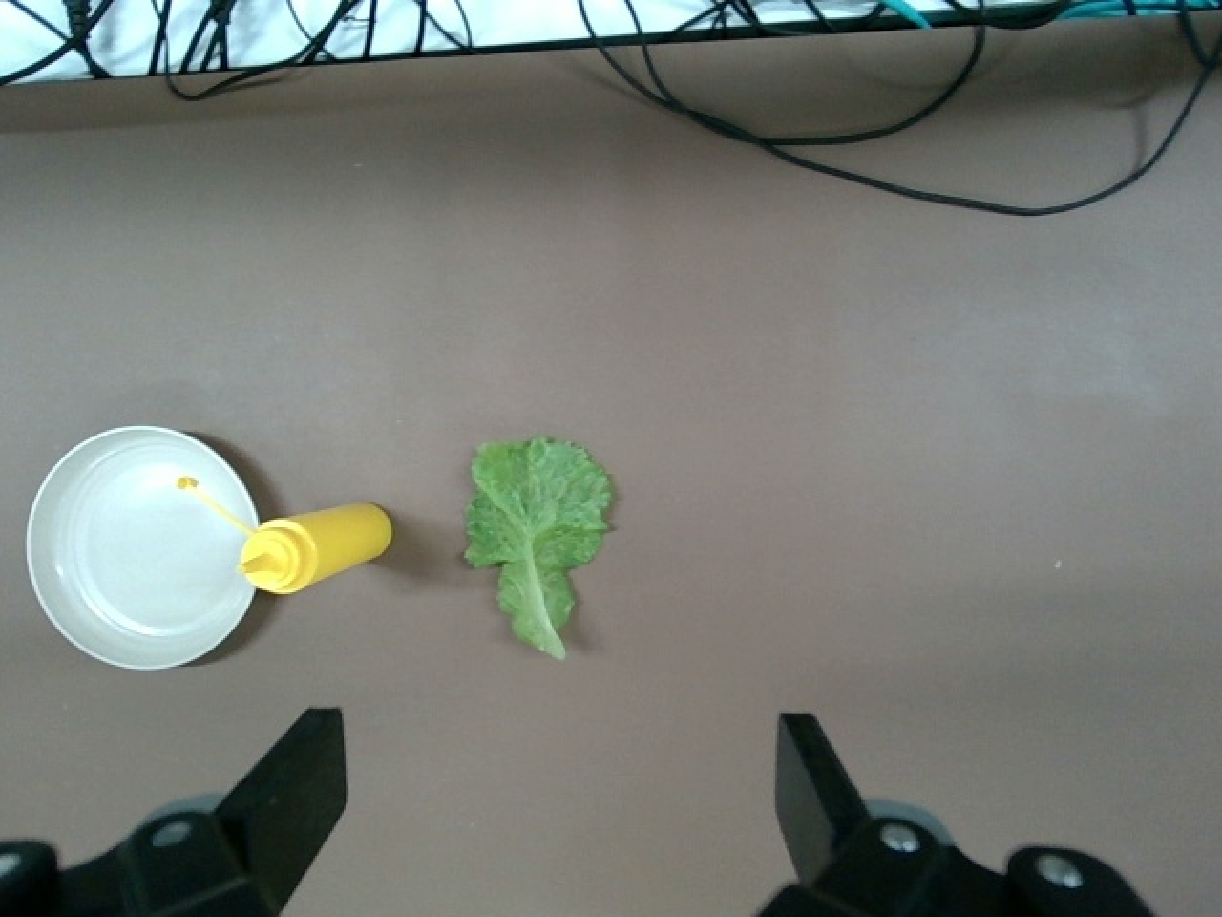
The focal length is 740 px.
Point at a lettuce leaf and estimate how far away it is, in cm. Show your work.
Position in the image: (539, 532)
Endpoints: (523, 640), (547, 437)
Size in the image = sqrt((547 - 523)^2 + (640 - 437)^2) = 204 px
True size ≈ 15.8 cm
Distance = focal length * true size / size in the image = 740 * 15.8 / 204 = 57.3 cm
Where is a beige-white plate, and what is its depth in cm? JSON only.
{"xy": [115, 554], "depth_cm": 61.2}
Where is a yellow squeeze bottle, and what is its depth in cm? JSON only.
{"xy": [317, 547], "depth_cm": 47.6}
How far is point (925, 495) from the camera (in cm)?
57.3
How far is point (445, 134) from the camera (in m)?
0.592
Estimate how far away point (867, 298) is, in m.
0.572
